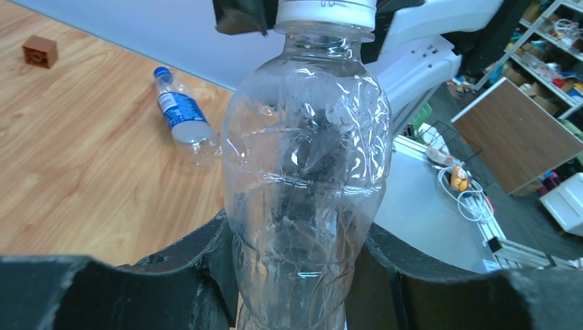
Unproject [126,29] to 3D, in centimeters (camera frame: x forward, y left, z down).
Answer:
(65.1, 37.8, -30.6)

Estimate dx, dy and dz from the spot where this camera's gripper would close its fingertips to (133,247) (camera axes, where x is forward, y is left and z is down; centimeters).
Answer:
(19.7, 19.1, 7.7)

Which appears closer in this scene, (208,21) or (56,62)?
(56,62)

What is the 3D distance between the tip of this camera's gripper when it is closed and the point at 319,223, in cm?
6.5

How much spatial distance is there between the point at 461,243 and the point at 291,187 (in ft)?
2.183

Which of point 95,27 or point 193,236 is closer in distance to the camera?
point 193,236

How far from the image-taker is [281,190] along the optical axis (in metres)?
0.085

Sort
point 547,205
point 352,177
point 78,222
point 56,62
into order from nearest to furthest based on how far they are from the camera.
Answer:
point 352,177
point 78,222
point 56,62
point 547,205

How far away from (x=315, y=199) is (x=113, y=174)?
406mm

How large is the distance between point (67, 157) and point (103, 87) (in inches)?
6.59

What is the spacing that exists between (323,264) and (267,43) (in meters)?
0.660

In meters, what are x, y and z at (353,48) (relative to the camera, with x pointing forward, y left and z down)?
(0.092, -0.017, -0.037)

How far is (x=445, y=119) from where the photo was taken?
3.600 metres

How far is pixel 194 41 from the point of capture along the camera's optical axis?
66.7 cm

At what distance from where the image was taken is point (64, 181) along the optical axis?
14.42 inches

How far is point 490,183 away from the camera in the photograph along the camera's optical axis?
3168mm

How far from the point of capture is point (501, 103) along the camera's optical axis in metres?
3.463

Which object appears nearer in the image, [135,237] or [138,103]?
[135,237]

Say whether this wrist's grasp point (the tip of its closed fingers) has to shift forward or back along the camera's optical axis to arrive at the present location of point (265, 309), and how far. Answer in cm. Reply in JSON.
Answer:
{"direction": "back", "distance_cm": 5.3}

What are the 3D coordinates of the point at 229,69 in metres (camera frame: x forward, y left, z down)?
(0.709, 0.162, -0.236)

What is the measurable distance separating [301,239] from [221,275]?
26mm

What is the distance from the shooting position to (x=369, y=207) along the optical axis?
8.9 centimetres

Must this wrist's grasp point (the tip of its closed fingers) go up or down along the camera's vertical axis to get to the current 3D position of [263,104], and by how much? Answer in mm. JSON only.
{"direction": "up", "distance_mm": 36}

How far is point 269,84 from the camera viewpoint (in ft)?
0.294

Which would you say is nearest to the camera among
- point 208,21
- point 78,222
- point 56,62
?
point 78,222

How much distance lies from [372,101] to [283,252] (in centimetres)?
5.3

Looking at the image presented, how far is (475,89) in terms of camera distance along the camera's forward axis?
171.63 inches
